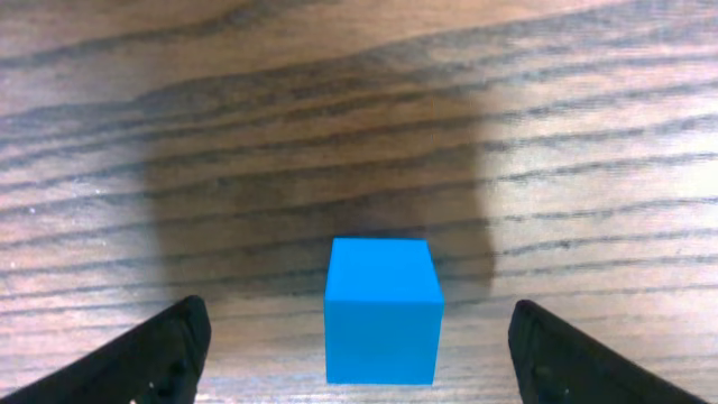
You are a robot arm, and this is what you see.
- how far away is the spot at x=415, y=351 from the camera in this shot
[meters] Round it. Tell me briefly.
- 0.08 metres, roughly.
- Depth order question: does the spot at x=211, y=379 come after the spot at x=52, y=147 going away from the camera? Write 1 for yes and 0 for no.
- 1
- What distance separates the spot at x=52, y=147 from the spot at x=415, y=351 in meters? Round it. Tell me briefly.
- roughly 0.10 metres
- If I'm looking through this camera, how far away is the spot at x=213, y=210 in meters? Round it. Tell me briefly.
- 0.10 metres from the camera.
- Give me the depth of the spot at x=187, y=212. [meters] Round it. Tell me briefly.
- The spot at x=187, y=212 sits about 0.10 metres away.
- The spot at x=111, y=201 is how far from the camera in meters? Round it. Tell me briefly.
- 0.09 metres, roughly.
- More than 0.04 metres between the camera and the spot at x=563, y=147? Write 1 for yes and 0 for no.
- 1
